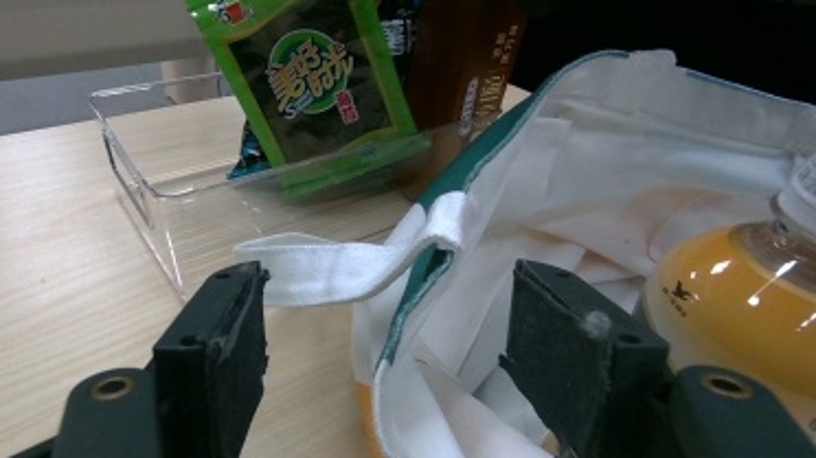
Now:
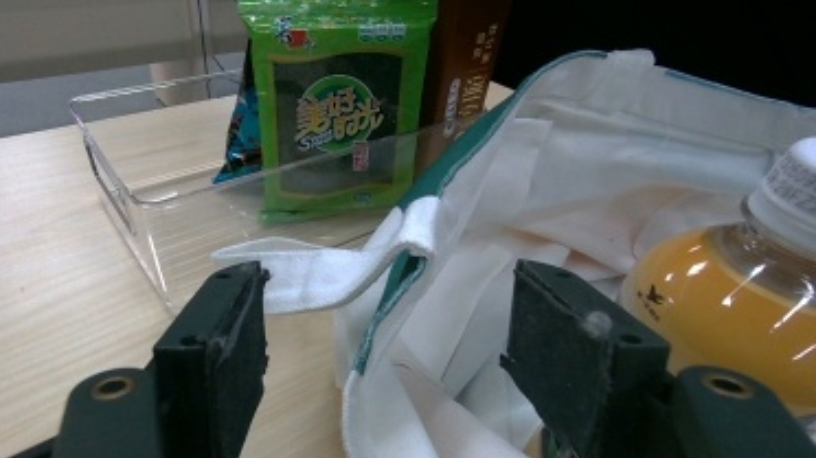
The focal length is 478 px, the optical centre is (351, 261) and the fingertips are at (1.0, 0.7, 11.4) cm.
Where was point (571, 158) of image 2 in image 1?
[589, 158]
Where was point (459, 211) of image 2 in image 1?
[483, 207]
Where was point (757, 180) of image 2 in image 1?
[781, 181]
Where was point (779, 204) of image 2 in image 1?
[810, 201]
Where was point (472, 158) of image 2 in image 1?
[497, 155]
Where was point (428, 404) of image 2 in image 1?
[447, 399]
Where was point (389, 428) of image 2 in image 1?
[413, 420]
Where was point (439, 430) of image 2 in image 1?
[459, 424]
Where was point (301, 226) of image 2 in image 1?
[315, 223]
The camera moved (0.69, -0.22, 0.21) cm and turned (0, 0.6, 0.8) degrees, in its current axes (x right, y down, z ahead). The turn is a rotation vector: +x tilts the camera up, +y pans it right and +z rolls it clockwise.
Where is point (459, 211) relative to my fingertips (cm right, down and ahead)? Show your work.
In image 1: (483, 207)
Lens distortion: small
With the camera's turn undone = (483, 207) rotated by (0, -0.6, -0.8) degrees = (477, 205)
Parallax in x = 477 − 459 = 18 px
Pixels from centre = 477 − 351 = 126 px
Depth = (focal length × move right − pixels from centre × move ahead) ÷ parallax = (478 × 0.69 − 126 × 0.21) ÷ 18 = (329.82 − 26.46) ÷ 18 = 303.36 ÷ 18 = 16.9 cm
Right of the camera = (x − centre x) × depth ÷ focal length = (459 − 351) × 16.9 ÷ 478 = 3.8 cm
Down from the camera = (y − centre y) × depth ÷ focal length = (211 − 261) × 16.9 ÷ 478 = -1.8 cm
From the fingertips = (right, down, depth) − fingertips = (3.8, -1.8, 16.9) − (1.0, 0.7, 11.4) = (2.8, -2.5, 5.5) cm
Between the fingers? no
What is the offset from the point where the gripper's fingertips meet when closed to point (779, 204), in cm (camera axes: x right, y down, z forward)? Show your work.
In image 1: (810, 201)
Lens distortion: small
With the camera's turn undone = (810, 201) rotated by (0, -0.6, -0.8) degrees = (800, 195)
Parallax in x = 800 − 779 = 21 px
Pixels from centre = 800 − 351 = 449 px
Depth = (focal length × move right − pixels from centre × move ahead) ÷ parallax = (478 × 0.69 − 449 × 0.21) ÷ 21 = (329.82 − 94.29) ÷ 21 = 235.53 ÷ 21 = 11.2 cm
Right of the camera = (x − centre x) × depth ÷ focal length = (779 − 351) × 11.2 ÷ 478 = 10.0 cm
Down from the camera = (y − centre y) × depth ÷ focal length = (204 − 261) × 11.2 ÷ 478 = -1.3 cm
From the fingertips = (right, down, depth) − fingertips = (10.0, -1.3, 11.2) − (1.0, 0.7, 11.4) = (9.0, -2.0, -0.2) cm
Between the fingers? no
